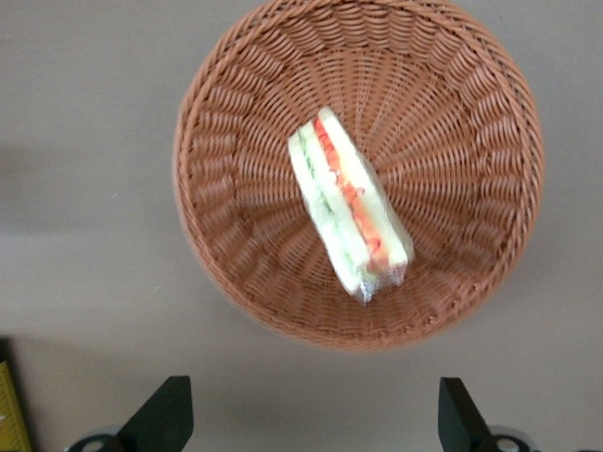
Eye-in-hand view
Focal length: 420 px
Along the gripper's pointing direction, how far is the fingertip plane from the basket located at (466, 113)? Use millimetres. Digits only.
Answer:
218
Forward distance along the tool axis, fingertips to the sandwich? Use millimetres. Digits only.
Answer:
142
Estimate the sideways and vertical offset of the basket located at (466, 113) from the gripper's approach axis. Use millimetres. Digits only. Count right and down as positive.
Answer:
[113, -133]
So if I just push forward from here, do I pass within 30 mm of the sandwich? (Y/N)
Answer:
N
